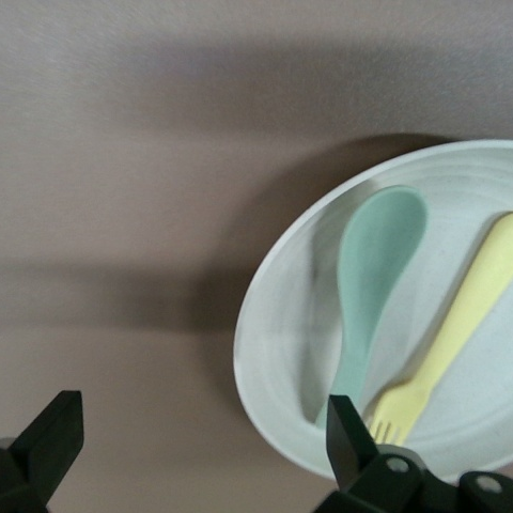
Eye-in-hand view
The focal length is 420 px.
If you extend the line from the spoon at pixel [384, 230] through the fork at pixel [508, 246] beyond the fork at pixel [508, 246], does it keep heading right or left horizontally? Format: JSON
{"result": "right"}

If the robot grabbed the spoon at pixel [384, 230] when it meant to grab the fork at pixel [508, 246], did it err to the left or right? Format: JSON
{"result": "left"}

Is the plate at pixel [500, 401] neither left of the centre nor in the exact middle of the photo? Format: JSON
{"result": "yes"}

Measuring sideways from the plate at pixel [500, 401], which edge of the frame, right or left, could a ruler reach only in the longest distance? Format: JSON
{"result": "left"}

